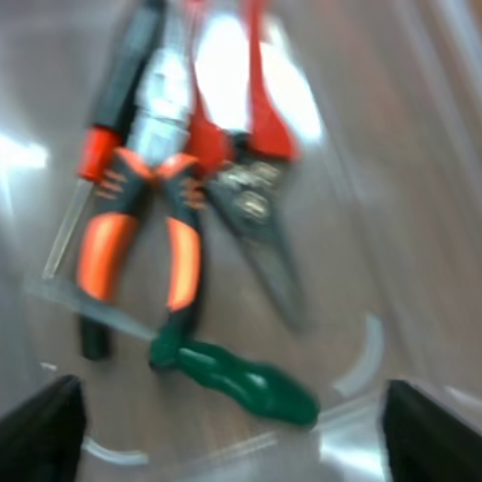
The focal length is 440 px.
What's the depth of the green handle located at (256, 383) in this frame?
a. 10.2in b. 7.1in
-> b. 7.1in
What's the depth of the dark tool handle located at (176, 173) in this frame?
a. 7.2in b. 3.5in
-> a. 7.2in
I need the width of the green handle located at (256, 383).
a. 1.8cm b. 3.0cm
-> a. 1.8cm
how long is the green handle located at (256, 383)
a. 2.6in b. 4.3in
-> a. 2.6in
